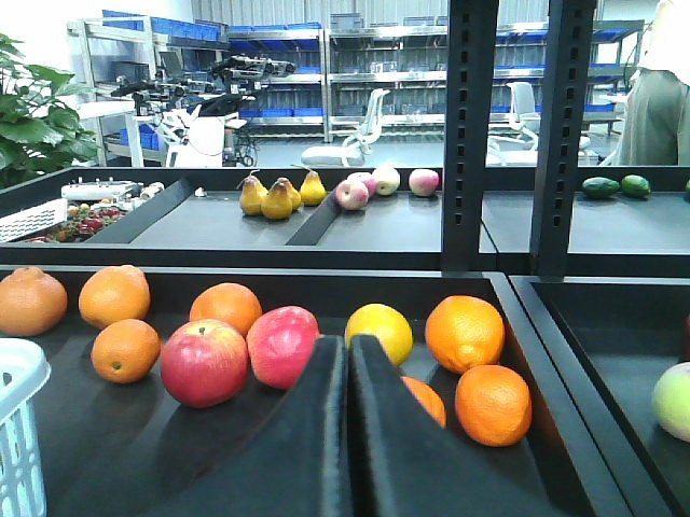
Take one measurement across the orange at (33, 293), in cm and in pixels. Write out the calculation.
Real size ≈ 9.6 cm
Edges: (33, 266), (33, 335)
Size in pixels = 335 - 266 = 69 px
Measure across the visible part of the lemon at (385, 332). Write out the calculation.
Real size ≈ 8.2 cm
Edges: (349, 317), (412, 344)
Size in pixels = √((412 - 349)² + (344 - 317)²) = 69 px
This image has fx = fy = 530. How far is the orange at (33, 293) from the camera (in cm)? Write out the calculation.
Distance = focal length × real size / size in pixels = 530 × 9.6 / 69 = 73.7 cm
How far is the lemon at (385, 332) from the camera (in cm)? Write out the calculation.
Distance = focal length × real size / size in pixels = 530 × 8.2 / 69 = 63.0 cm
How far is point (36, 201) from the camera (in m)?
1.432
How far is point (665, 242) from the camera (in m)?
1.104
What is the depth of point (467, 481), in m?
0.065
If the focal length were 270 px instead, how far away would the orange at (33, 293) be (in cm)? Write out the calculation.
Distance = focal length × real size / size in pixels = 270 × 9.6 / 69 = 37.6 cm
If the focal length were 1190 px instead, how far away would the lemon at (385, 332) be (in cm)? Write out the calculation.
Distance = focal length × real size / size in pixels = 1190 × 8.2 / 69 = 141.4 cm
